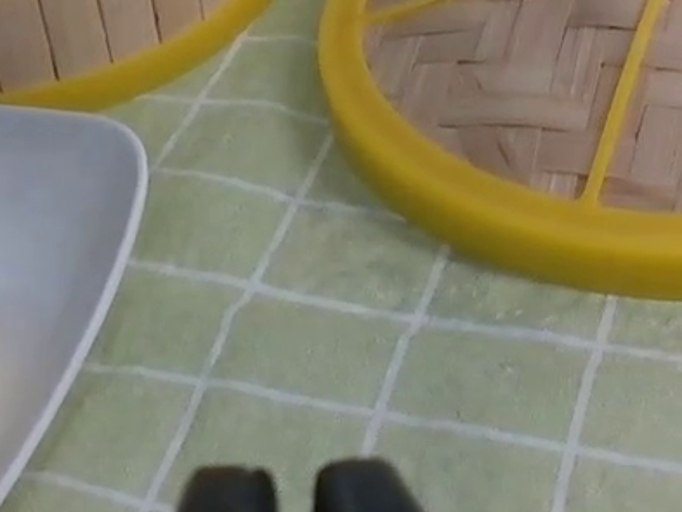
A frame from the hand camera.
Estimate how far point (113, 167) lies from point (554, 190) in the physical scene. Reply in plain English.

Estimated: 5.0 inches.

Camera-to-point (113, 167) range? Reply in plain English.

That's 18.0 inches.

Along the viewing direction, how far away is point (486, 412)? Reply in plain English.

Around 15.9 inches.

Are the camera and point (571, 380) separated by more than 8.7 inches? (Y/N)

Y

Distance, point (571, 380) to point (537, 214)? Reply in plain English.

Looks like 2.0 inches.

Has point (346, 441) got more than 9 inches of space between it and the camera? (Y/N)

Y

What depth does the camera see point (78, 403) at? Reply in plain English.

Approximately 16.4 inches.

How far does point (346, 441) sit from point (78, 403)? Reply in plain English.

My estimate is 2.9 inches.

